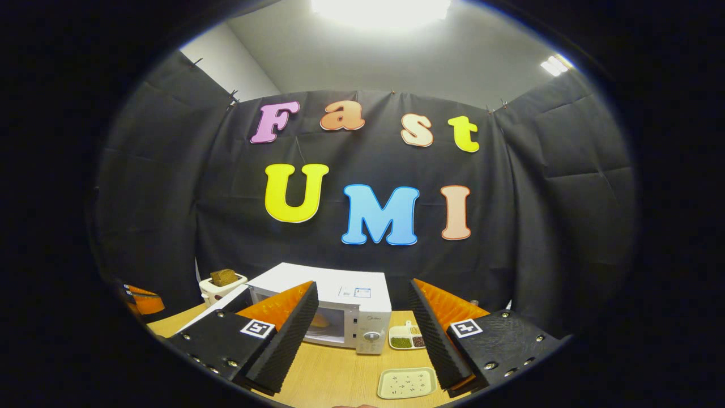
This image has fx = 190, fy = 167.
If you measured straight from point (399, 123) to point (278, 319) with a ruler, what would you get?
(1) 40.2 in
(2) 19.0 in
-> 1
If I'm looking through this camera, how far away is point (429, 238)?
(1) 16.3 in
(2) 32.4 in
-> 2
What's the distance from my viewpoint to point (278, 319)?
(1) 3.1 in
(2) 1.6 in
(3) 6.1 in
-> 1
